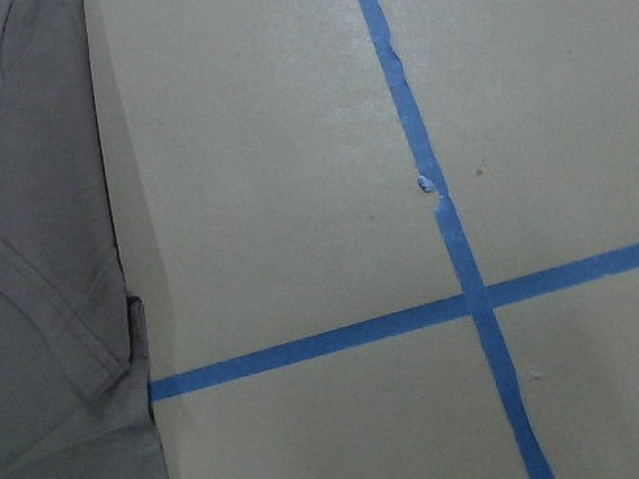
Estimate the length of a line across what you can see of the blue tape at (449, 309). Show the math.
True span ≈ 15.7 cm
Edge pixels: (150, 391), (465, 304)
Span in pixels = √((465 − 150)² + (391 − 304)²) = 327 px
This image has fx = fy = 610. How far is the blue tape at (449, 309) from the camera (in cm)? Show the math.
Distance from the camera = focal length × true span / span in pixels = 610 × 15.7 / 327 = 29.3 cm
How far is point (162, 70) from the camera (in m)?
0.347
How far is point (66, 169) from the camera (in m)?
0.337
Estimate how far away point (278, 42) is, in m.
0.335
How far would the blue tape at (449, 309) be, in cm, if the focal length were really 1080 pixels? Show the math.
Distance from the camera = focal length × true span / span in pixels = 1080 × 15.7 / 327 = 51.9 cm
